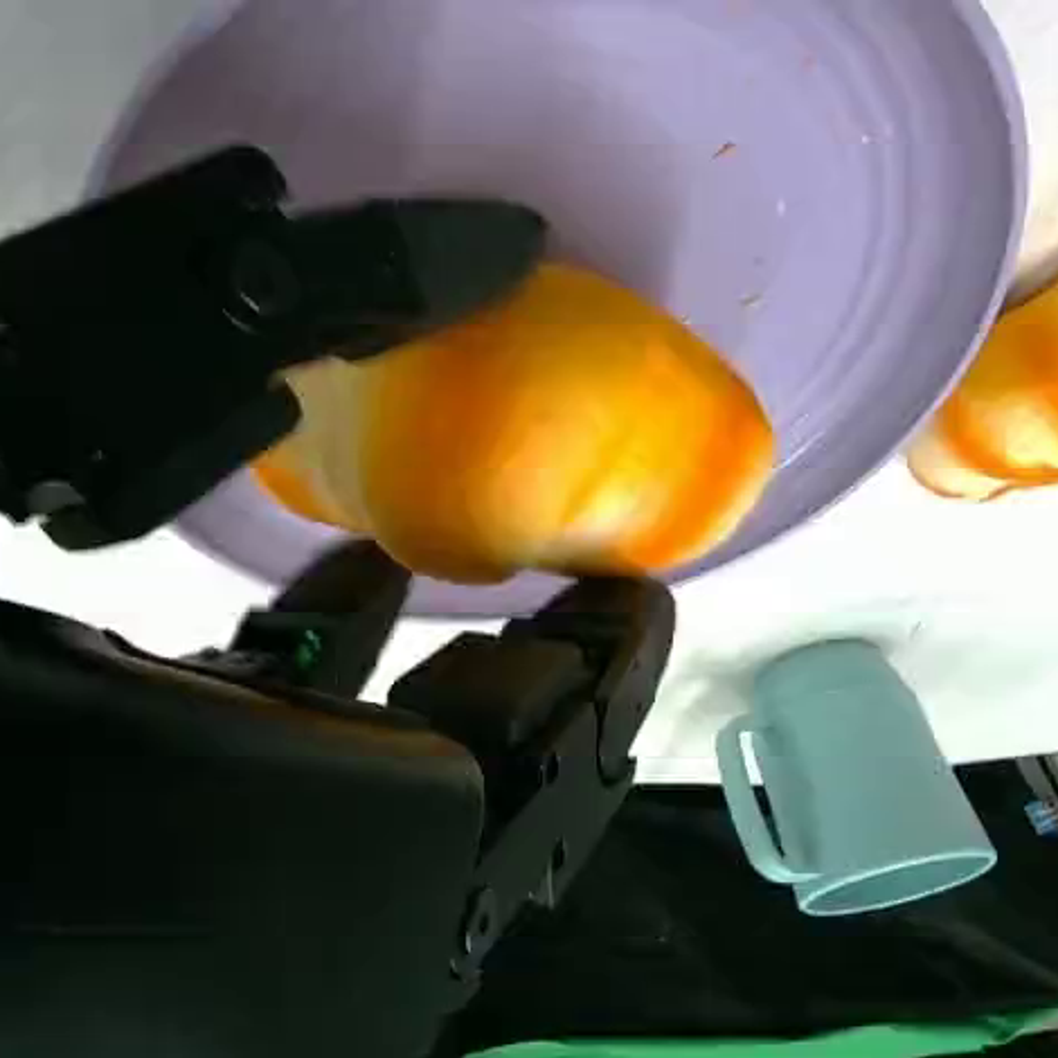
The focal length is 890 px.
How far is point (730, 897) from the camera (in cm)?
84.9
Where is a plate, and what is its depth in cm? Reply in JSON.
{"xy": [800, 169], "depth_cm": 18.1}
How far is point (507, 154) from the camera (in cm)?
17.1
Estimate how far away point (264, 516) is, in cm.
22.7
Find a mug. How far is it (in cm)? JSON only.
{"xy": [879, 831], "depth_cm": 32.6}
